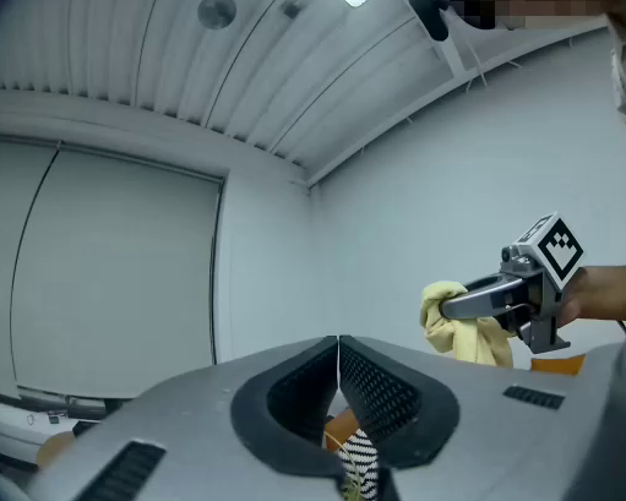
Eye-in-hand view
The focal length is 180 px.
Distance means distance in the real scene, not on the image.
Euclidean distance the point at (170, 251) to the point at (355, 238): 1.67 m
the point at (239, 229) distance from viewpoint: 1.64 m
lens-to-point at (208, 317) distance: 1.46 m
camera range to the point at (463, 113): 0.99 m
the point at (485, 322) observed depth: 0.17 m
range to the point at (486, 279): 0.20 m
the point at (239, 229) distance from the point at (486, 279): 1.73 m
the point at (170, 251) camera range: 1.40 m
